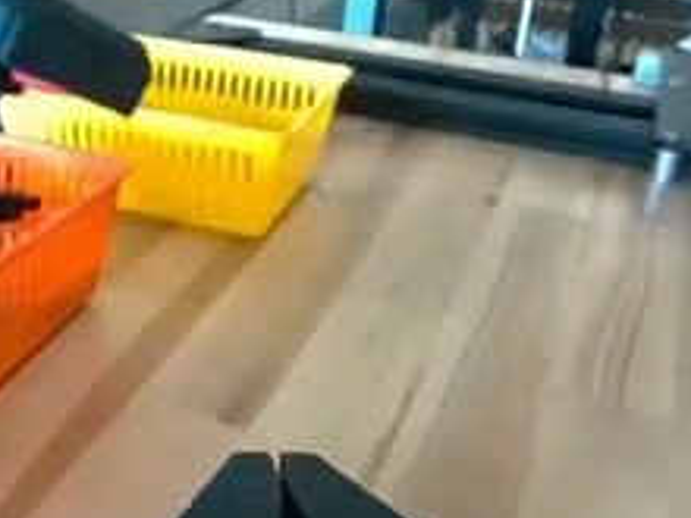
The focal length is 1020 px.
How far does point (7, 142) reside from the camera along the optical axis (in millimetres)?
407

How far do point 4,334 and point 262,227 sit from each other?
0.528ft

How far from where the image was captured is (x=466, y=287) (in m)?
0.459

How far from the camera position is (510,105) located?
0.641 m

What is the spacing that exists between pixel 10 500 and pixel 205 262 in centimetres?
17.7

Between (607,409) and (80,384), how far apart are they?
19.2 centimetres

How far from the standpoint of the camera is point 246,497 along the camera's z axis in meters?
0.090

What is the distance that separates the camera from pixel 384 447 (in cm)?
34.7

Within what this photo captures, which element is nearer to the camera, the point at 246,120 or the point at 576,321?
the point at 576,321

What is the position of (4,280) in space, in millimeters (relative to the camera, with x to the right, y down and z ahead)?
(-112, 7, 323)

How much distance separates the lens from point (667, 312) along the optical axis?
1.502ft

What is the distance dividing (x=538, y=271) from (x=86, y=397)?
22.3cm

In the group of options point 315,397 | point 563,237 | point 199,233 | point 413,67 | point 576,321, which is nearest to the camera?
point 315,397

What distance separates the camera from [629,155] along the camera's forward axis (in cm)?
61.3

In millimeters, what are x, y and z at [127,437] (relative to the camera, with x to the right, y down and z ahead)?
(-74, 60, 334)

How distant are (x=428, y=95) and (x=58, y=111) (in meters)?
0.253

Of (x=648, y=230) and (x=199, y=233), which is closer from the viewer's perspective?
(x=199, y=233)

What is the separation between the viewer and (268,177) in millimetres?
455

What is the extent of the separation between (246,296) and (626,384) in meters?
0.153

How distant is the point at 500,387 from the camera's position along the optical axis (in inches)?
15.29

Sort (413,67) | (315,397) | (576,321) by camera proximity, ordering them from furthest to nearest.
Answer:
(413,67), (576,321), (315,397)

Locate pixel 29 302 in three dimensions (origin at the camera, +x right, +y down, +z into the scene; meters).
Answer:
(-0.112, 0.015, 0.350)

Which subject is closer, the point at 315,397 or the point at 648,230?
the point at 315,397
